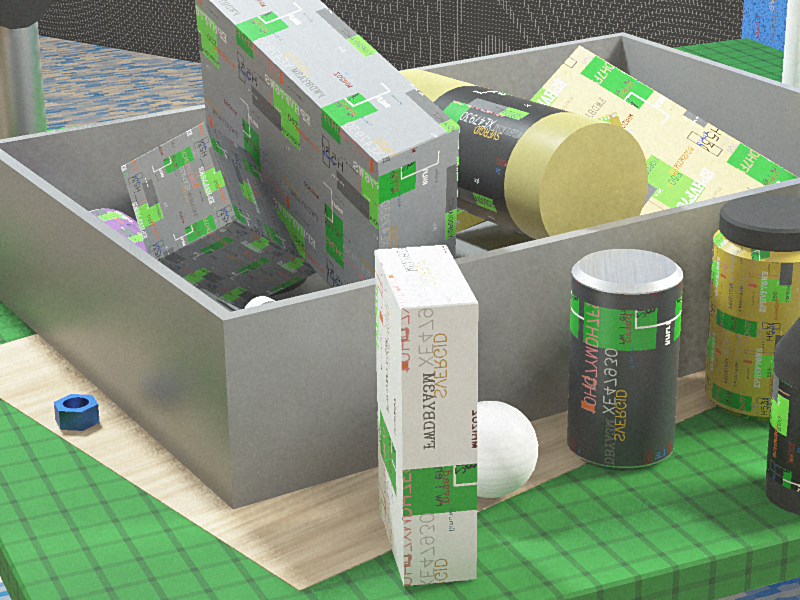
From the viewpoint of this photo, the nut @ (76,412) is 1143 mm away.
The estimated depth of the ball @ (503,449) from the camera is 1028 mm.
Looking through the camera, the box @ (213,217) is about 1160 mm away.
